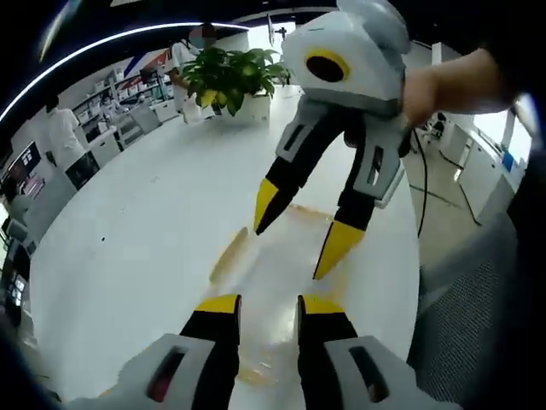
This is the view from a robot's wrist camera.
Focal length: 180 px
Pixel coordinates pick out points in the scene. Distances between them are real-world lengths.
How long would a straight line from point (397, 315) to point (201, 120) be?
Close to 96.8 centimetres.
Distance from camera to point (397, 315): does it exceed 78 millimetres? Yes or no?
yes
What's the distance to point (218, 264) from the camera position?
Roughly 24.0 centimetres from the viewpoint.
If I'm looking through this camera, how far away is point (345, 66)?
About 6.7 centimetres from the camera.
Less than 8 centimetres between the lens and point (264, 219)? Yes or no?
no
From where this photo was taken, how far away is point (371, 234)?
It's about 25.5 centimetres away.
